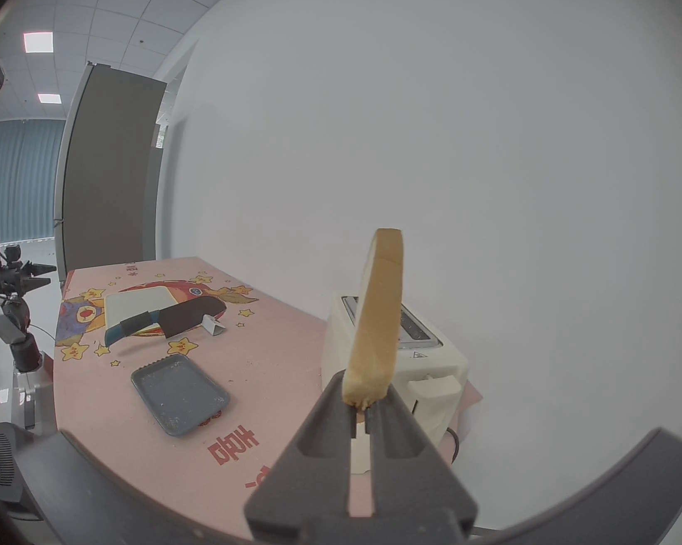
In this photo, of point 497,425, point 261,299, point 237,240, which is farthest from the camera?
point 237,240

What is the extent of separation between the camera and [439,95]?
1.142 ft

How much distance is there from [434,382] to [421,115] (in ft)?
1.636

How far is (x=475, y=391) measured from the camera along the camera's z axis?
40.1 centimetres

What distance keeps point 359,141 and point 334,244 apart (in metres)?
0.264

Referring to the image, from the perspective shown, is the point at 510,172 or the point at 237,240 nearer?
the point at 510,172

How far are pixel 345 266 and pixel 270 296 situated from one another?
306 mm

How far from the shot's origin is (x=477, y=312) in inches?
14.75

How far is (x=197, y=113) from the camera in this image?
2.985 feet

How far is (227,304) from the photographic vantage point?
0.582 metres

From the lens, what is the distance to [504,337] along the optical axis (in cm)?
34.8

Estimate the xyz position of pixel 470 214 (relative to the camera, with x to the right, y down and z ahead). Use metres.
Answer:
(0.250, -0.113, 0.364)

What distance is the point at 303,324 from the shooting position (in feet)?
1.813

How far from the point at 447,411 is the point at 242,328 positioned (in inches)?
17.73

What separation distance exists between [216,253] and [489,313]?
96.7 centimetres

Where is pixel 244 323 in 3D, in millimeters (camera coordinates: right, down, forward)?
(-237, 126, 504)

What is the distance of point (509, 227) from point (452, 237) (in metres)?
0.112

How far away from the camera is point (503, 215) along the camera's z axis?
0.330 meters

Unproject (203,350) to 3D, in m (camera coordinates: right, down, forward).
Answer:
(-0.273, 0.155, 0.380)

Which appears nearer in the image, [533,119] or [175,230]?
[533,119]

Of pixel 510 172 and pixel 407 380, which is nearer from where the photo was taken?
pixel 407 380

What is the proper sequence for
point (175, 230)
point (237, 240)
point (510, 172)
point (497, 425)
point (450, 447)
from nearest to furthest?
point (450, 447) → point (510, 172) → point (497, 425) → point (237, 240) → point (175, 230)

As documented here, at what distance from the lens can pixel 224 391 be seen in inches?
11.35
